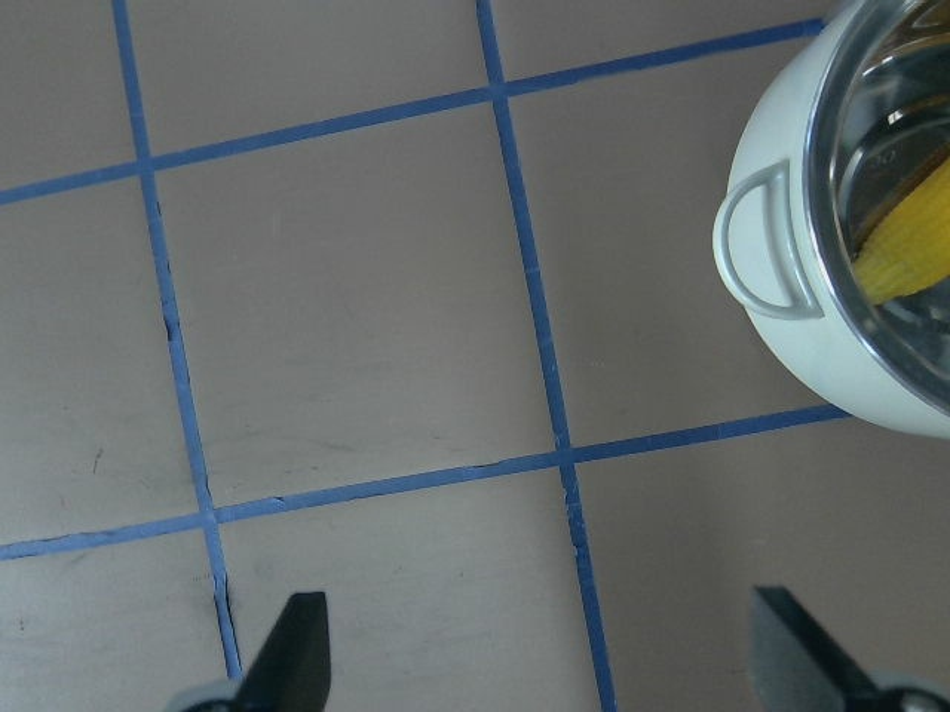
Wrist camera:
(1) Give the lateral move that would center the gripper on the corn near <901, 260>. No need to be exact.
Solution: right 20 centimetres
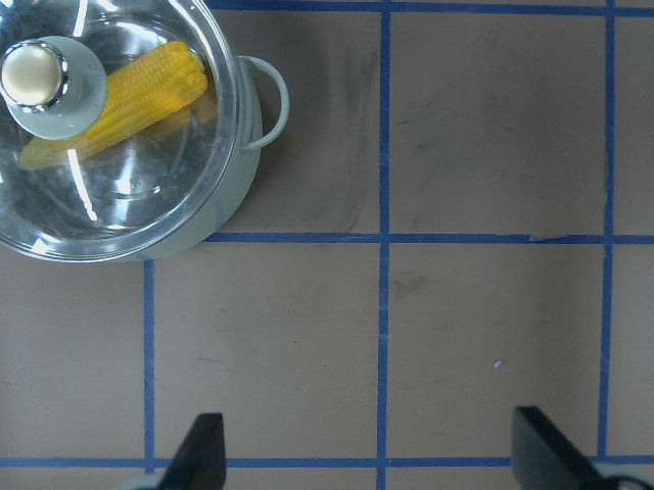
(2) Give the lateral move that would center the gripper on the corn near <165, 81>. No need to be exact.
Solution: left 15 centimetres
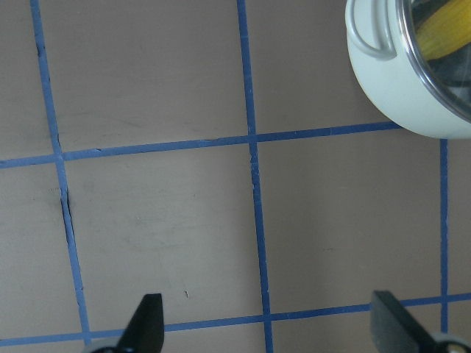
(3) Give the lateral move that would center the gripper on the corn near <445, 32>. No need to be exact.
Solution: right 19 centimetres
